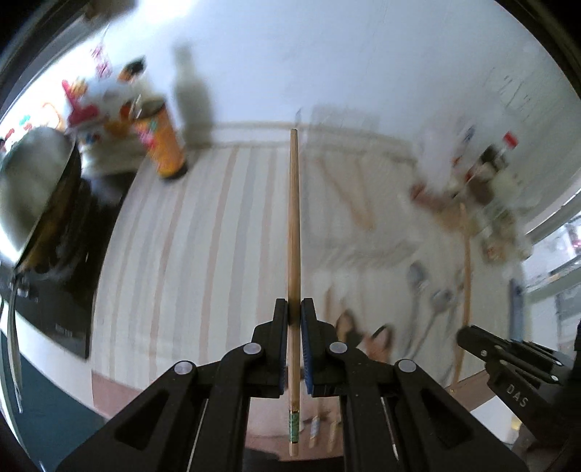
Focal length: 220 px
- depth to point (386, 351) (mm): 276
- 3D distance between point (392, 110) and point (343, 180) (mm): 177
- direct distance point (405, 94)–point (386, 351) (mm): 434
- camera-to-point (364, 103) distance (mm): 333
- distance between point (364, 103) and point (169, 127) (mm): 345
- point (343, 180) z-depth (mm): 393
